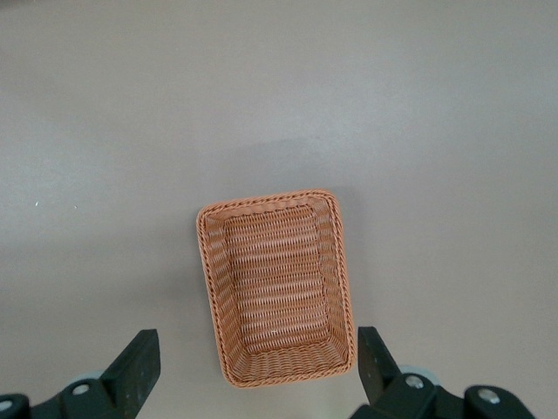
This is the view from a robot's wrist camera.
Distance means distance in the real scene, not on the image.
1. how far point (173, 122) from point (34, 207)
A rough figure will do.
301 mm
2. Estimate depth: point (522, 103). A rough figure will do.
600 mm from the camera.
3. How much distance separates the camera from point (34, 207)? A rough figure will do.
It's about 613 mm away.
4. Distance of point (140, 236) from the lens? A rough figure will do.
Around 621 mm.
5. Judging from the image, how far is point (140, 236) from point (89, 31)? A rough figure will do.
Close to 370 mm.
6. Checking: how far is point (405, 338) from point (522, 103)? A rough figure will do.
About 483 mm.
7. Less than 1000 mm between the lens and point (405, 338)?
Yes.
